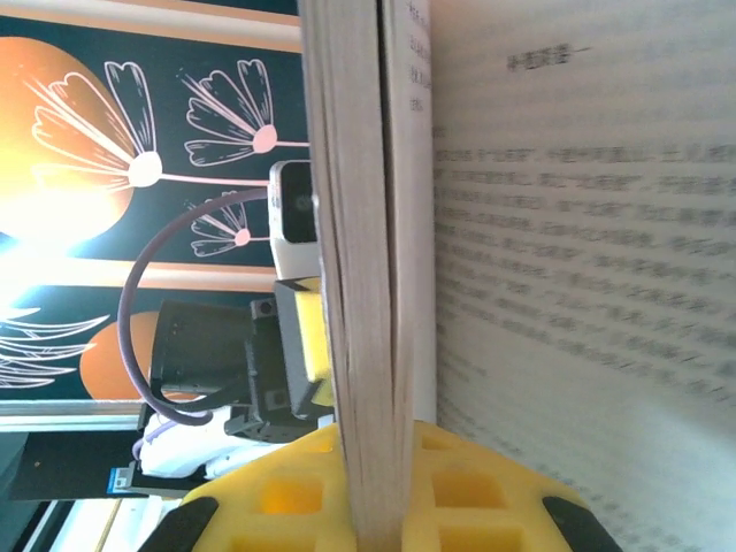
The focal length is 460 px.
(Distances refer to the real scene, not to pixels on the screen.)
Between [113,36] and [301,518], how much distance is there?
2.205 feet

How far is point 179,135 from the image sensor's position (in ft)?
1.995

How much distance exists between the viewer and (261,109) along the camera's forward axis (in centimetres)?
61.3

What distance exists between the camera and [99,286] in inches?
26.15

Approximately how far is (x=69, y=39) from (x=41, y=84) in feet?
0.217

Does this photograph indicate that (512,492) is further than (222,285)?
No

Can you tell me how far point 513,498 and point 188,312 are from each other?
252 millimetres

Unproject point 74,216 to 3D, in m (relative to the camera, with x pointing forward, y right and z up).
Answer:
(0.623, -0.406, 0.089)

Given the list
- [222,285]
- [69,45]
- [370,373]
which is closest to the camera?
[370,373]

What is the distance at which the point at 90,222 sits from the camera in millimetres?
630

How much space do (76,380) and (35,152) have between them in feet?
1.143

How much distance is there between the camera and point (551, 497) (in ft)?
0.201

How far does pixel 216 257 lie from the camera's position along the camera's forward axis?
67.7cm

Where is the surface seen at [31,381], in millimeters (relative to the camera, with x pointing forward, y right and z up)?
(700, -523, -156)

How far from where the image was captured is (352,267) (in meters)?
0.055

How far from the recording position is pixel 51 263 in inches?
25.25

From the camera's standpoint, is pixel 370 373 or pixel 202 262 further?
pixel 202 262

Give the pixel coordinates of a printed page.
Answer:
(575, 230)
